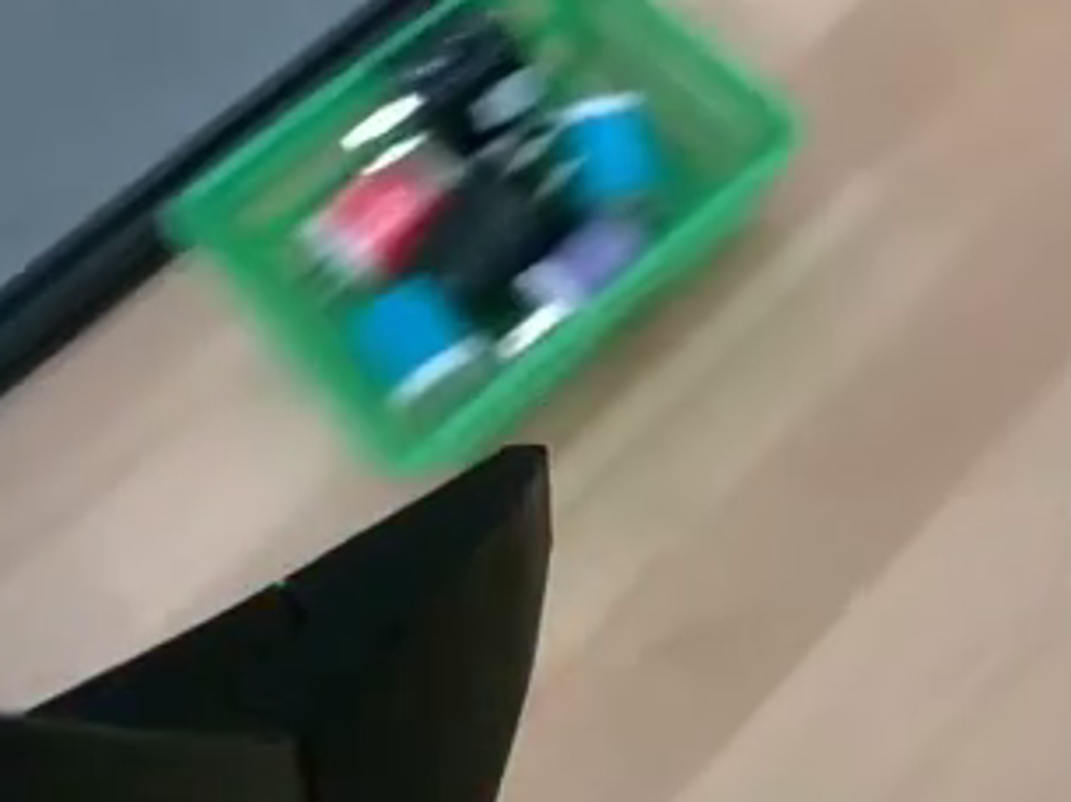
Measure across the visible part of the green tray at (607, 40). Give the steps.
True size ≈ 15.2 cm
Opposite edges: (287, 361), (682, 19)
Size in pixels = sqrt((682 - 287)^2 + (361 - 19)^2) = 522 px
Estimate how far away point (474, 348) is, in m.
0.334
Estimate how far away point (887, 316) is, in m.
0.365
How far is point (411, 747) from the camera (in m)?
0.072
